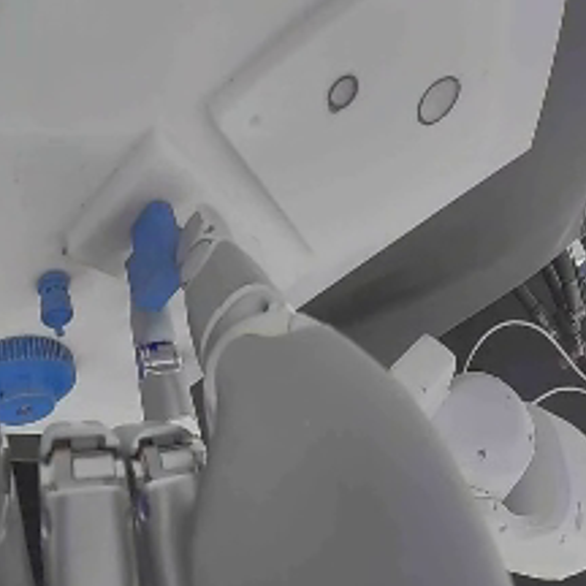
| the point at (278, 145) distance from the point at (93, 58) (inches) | 2.7 |
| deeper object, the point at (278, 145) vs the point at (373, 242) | point at (373, 242) |
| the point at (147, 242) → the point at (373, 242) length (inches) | 6.3 |
